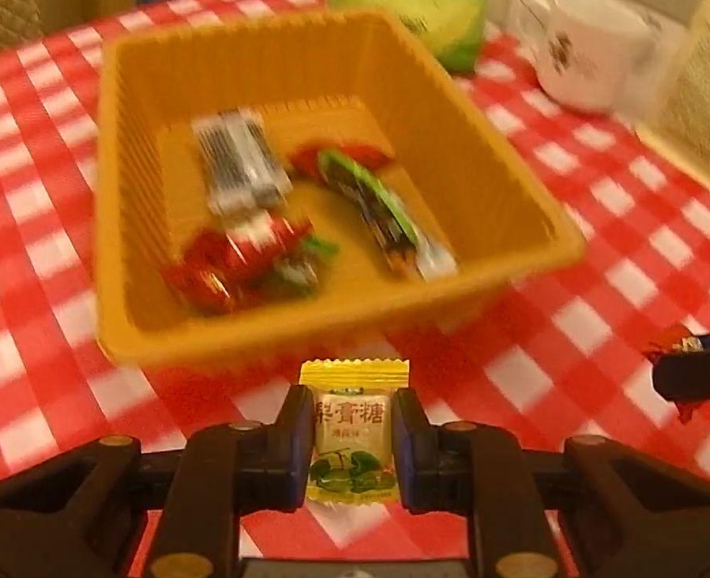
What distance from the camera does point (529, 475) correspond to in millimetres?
84

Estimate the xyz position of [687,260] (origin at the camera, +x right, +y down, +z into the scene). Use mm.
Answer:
(227, -17, 357)

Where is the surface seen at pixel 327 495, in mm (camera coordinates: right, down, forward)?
(-7, 53, 146)

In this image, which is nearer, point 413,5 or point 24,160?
point 24,160

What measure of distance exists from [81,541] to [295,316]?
165 mm

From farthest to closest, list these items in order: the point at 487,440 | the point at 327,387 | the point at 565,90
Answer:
the point at 565,90, the point at 327,387, the point at 487,440

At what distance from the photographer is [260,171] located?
1.125ft

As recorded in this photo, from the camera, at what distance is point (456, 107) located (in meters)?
0.334

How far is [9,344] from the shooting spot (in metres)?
0.277

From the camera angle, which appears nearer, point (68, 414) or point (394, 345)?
point (68, 414)

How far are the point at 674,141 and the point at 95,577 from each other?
0.499m

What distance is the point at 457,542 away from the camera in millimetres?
237

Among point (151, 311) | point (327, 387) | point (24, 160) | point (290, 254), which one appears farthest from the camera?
point (24, 160)

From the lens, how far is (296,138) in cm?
40.4

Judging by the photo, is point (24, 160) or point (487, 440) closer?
point (487, 440)

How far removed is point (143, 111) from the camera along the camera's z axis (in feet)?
1.236

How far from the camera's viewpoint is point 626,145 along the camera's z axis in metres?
0.433

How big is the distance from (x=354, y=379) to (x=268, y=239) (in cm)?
14.8

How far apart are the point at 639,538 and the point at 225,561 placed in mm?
51

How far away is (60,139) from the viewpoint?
0.390 m

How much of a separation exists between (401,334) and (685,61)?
333 millimetres

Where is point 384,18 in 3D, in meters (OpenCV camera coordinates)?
(0.022, -0.201, 0.406)

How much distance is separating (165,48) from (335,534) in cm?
32.9
